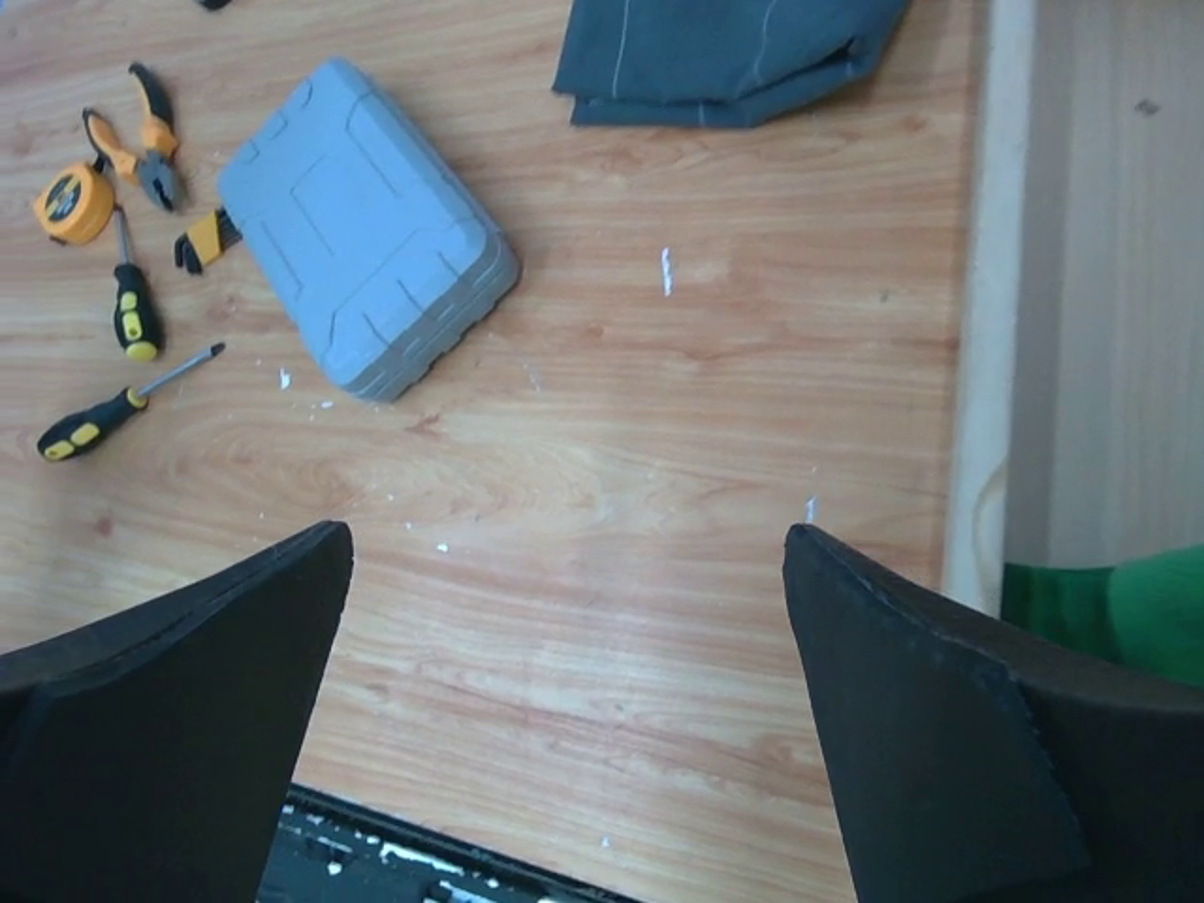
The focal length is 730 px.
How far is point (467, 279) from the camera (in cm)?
37.6
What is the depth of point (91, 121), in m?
0.583
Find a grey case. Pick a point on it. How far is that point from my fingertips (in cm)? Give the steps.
Where the fingertips would meet: pixel (564, 543), depth ~ 14.9 cm
Grey case: pixel (382, 258), depth ~ 38.9 cm
Ahead = object depth - fingertip depth = 38.9 - 14.9 = 24.0 cm
Right of the fingertips ~ -10.7 cm
Down from the fingertips ~ -12.0 cm
Distance = sqrt(ahead**2 + right**2 + down**2) = sqrt(24.0**2 + (-10.7)**2 + (-12.0)**2) = 28.9 cm
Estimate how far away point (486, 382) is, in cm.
40.5
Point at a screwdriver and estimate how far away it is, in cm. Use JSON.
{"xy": [81, 431], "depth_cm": 49.7}
